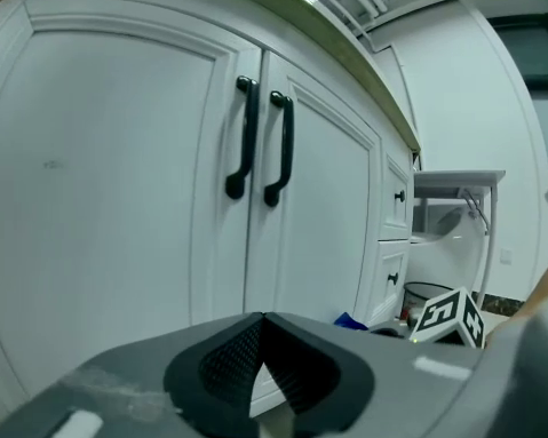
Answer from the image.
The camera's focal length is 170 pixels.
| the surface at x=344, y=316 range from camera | 10 in. |
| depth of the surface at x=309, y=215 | 8 in. |
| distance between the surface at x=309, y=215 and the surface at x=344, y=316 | 7 in. |
